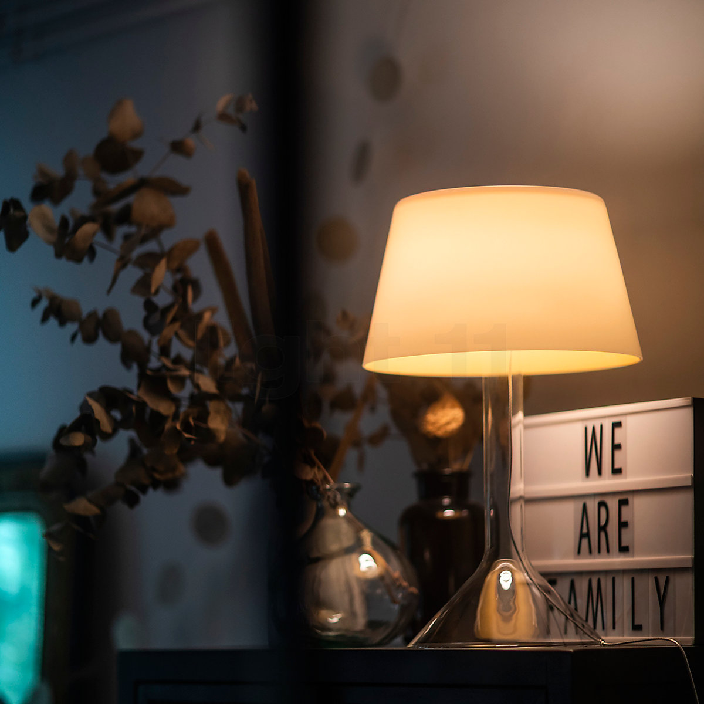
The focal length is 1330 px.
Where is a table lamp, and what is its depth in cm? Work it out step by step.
Location: (500, 334)
Opposite edges: (500, 186), (503, 643)
Size in the image = sqrt((503 - 500)**2 + (643 - 186)**2) = 457 px
Physical size ~ 41.9 cm
Depth = focal length * physical size / size in the image = 1330 * 41.9 / 457 = 121.9 cm
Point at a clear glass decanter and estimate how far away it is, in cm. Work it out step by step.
Location: (352, 578)
Opposite edges: (327, 486), (370, 644)
Size in the image = sqrt((370 - 327)**2 + (644 - 486)**2) = 164 px
Physical size ~ 16.5 cm
Depth = focal length * physical size / size in the image = 1330 * 16.5 / 164 = 133.8 cm
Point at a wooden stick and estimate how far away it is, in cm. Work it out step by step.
Location: (254, 256)
Opposite edges: (244, 169), (264, 334)
Size in the image = sqrt((264 - 244)**2 + (334 - 169)**2) = 166 px
Physical size ~ 17.5 cm
Depth = focal length * physical size / size in the image = 1330 * 17.5 / 166 = 140.2 cm
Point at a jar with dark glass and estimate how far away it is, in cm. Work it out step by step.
Location: (440, 538)
Opposite edges: (414, 635), (447, 467)
Size in the image = sqrt((447 - 414)**2 + (635 - 467)**2) = 171 px
Physical size ~ 19.8 cm
Depth = focal length * physical size / size in the image = 1330 * 19.8 / 171 = 154.0 cm
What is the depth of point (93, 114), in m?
1.624
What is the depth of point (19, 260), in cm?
153.8
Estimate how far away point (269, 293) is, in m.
1.417
